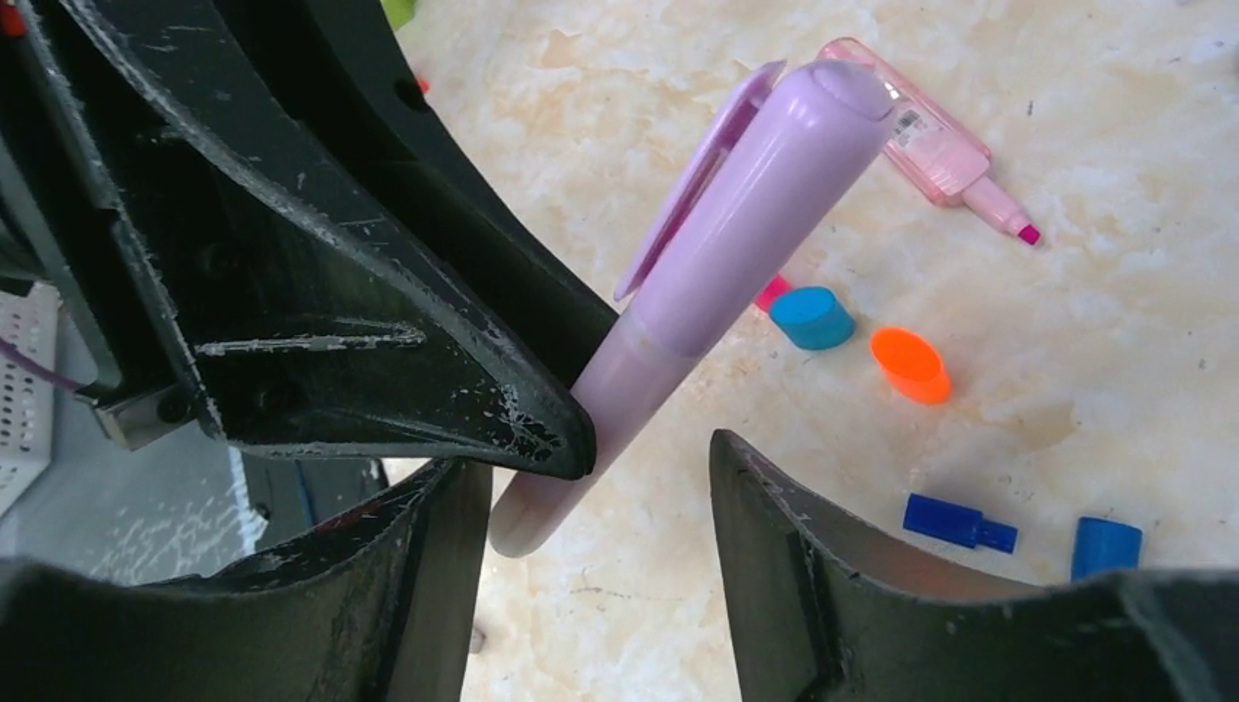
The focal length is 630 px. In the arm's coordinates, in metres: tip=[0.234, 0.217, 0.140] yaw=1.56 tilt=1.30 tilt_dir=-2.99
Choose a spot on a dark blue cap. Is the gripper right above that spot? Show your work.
Dark blue cap: at (1108, 540)
Going straight down, the gripper lands at: (603, 442)
Offset right in the picture ~ 0.106 m
Offset up in the picture ~ -0.019 m
Picture right, in the arm's axes = (cos(yaw), sin(yaw)) = (cos(1.56), sin(1.56)) = (0.011, 1.000)
Picture up, in the arm's axes = (-sin(yaw), cos(yaw)) = (-1.000, 0.011)
Move = offset right * picture right + offset up * picture up = 0.106 * (0.011, 1.000) + (-0.019) * (-1.000, 0.011) = (0.020, 0.106) m
New position = tip + move = (0.234, 0.217) + (0.020, 0.106) = (0.254, 0.323) m
Distance to move = sqrt(0.020**2 + 0.106**2) = 0.108 m
Lined up (within 0.02 m)? 0.108 >= 0.02, so no
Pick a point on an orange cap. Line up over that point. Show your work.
Orange cap: at (909, 361)
Going straight down, the gripper lands at: (603, 442)
Offset right in the picture ~ 0.062 m
Offset up in the picture ~ 0.042 m
Picture right, in the arm's axes = (cos(yaw), sin(yaw)) = (cos(1.56), sin(1.56)) = (0.011, 1.000)
Picture up, in the arm's axes = (-sin(yaw), cos(yaw)) = (-1.000, 0.011)
Move = offset right * picture right + offset up * picture up = 0.062 * (0.011, 1.000) + 0.042 * (-1.000, 0.011) = (-0.041, 0.062) m
New position = tip + move = (0.234, 0.217) + (-0.041, 0.062) = (0.193, 0.279) m
Distance to move = sqrt((-0.041)**2 + 0.062**2) = 0.074 m
Lined up before the move (within 0.02 m)? 0.074 >= 0.02, so no
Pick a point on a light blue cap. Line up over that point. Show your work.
Light blue cap: at (811, 315)
Going straight down, the gripper lands at: (603, 442)
Offset right in the picture ~ 0.031 m
Offset up in the picture ~ 0.065 m
Picture right, in the arm's axes = (cos(yaw), sin(yaw)) = (cos(1.56), sin(1.56)) = (0.011, 1.000)
Picture up, in the arm's axes = (-sin(yaw), cos(yaw)) = (-1.000, 0.011)
Move = offset right * picture right + offset up * picture up = 0.031 * (0.011, 1.000) + 0.065 * (-1.000, 0.011) = (-0.065, 0.032) m
New position = tip + move = (0.234, 0.217) + (-0.065, 0.032) = (0.169, 0.249) m
Distance to move = sqrt((-0.065)**2 + 0.032**2) = 0.072 m
Lined up before the move (within 0.02 m)? 0.072 >= 0.02, so no
